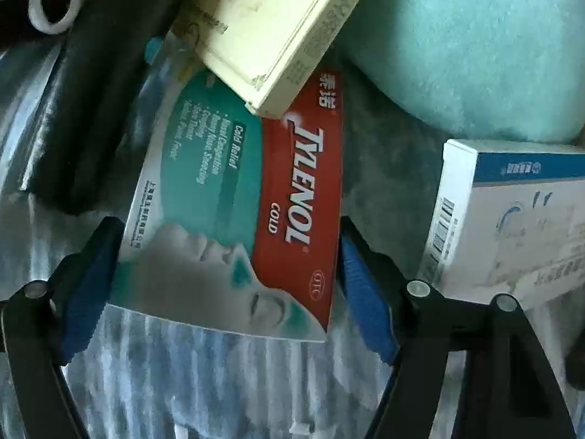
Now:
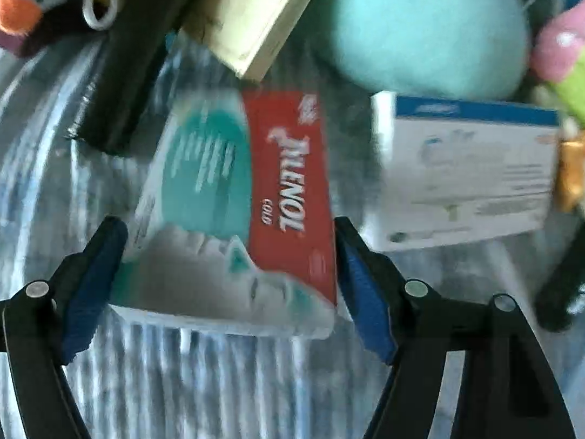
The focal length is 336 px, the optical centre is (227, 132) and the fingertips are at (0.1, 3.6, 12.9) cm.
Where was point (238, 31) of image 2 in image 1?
[250, 36]
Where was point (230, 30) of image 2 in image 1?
[239, 35]
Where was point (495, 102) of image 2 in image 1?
[569, 145]
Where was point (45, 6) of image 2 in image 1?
out of view
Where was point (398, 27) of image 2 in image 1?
[472, 44]
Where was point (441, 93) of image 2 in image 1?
[513, 132]
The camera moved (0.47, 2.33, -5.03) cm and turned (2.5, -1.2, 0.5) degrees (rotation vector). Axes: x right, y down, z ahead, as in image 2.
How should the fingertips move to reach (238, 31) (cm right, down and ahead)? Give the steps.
In image 1: (250, 36)
Lens distortion: too large to triangulate
Estimated depth ≈ 15.6 cm
Right of the camera ≈ 0.5 cm
Down from the camera ≈ -4.9 cm
From the fingertips = (right, down, depth) - fingertips = (0.5, -4.9, 15.6) - (0.1, 3.6, 12.9) = (0.4, -8.5, 2.7) cm
If I closed now, would that point be between the fingertips? no
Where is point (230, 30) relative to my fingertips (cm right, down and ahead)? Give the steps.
In image 1: (239, 35)
Lens distortion: too large to triangulate
Estimated depth ≈ 16.0 cm
Right of the camera ≈ 0.2 cm
Down from the camera ≈ -5.0 cm
From the fingertips = (right, down, depth) - fingertips = (0.2, -5.0, 16.0) - (0.1, 3.6, 12.9) = (0.1, -8.6, 3.1) cm
If I closed now, would that point be between the fingertips? no
